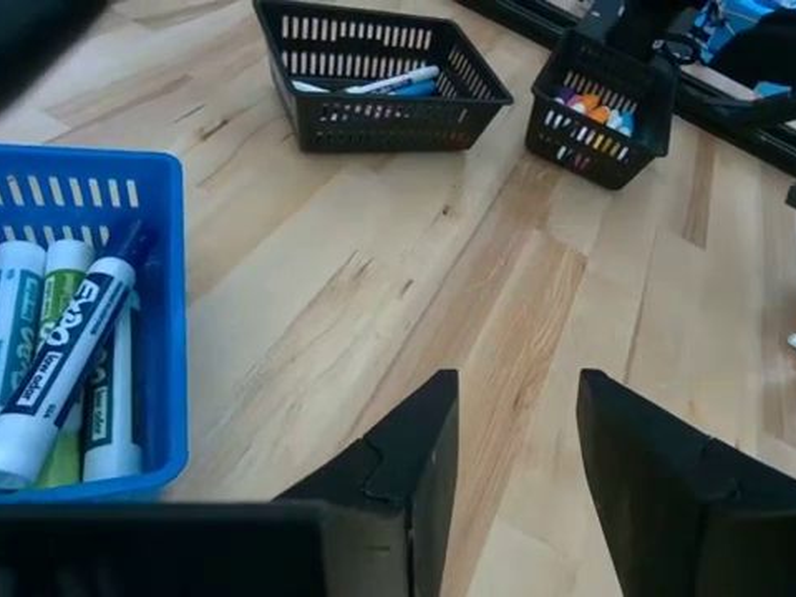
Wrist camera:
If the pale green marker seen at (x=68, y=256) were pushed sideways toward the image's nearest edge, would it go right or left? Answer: left
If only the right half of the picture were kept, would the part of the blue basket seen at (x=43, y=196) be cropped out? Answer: yes
